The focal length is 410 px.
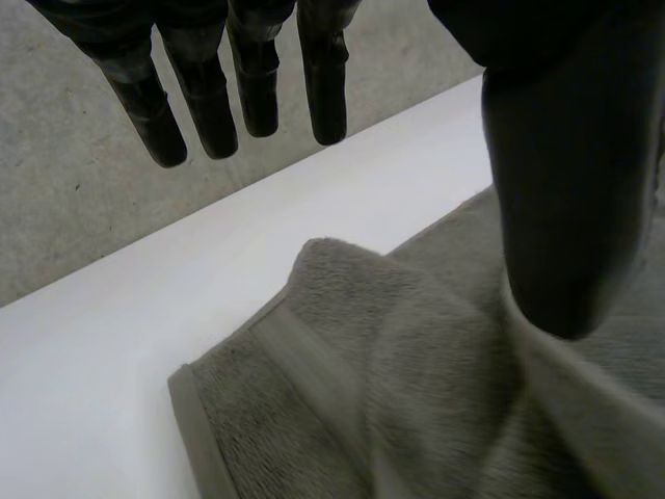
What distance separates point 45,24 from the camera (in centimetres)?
47.7

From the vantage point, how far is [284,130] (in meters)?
0.69

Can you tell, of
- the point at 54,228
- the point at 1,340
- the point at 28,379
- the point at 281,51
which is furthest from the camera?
the point at 281,51

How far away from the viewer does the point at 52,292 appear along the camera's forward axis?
20.37 inches

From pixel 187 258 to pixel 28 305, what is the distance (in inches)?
8.35

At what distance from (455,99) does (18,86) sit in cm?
69.6

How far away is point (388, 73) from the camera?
30.64 inches

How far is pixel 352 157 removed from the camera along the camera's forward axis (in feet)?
2.17

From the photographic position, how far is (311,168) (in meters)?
0.66

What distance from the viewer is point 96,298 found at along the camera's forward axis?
0.47 metres

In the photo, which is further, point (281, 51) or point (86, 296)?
point (281, 51)

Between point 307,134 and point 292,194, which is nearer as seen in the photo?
point 292,194

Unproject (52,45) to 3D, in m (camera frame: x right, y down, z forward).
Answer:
(-0.338, -0.250, 0.486)

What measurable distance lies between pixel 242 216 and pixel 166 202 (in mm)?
131

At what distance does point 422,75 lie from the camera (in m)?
0.83

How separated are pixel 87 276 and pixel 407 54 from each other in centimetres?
68.1

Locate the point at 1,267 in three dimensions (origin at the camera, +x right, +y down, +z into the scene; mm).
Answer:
(-422, 19, 514)

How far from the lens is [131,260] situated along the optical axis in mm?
537

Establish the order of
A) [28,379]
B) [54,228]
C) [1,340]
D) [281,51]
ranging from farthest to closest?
[281,51] → [54,228] → [1,340] → [28,379]

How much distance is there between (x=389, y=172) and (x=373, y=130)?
0.729ft

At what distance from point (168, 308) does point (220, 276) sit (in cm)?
6.2

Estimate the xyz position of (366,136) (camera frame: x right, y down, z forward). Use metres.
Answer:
(0.059, -0.210, 0.735)

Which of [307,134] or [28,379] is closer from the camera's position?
[28,379]
